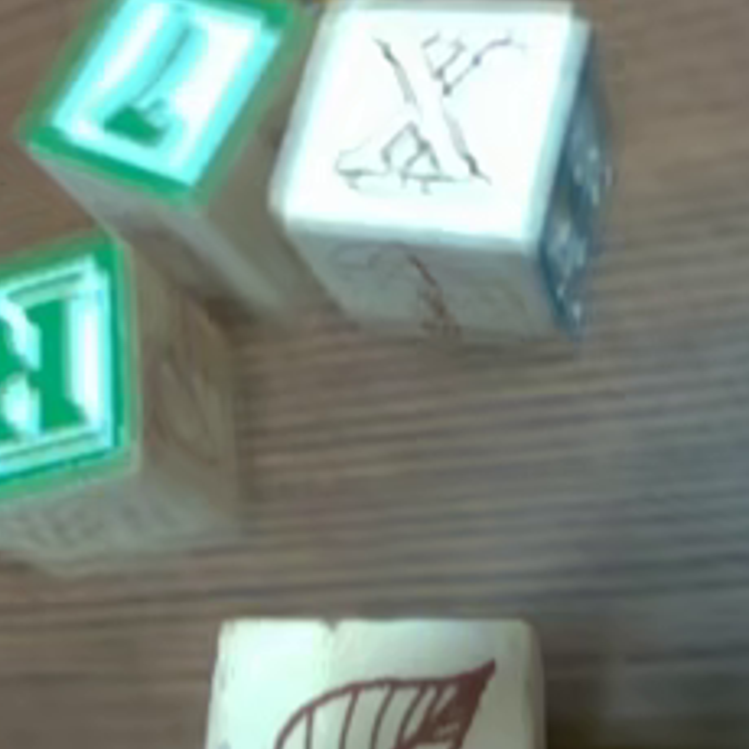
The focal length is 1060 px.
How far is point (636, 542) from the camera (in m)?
0.124
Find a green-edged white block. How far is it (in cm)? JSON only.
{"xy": [73, 405], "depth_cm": 11.6}
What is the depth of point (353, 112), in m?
0.114
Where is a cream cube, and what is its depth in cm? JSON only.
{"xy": [441, 180], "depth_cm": 10.9}
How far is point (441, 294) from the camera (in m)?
0.125
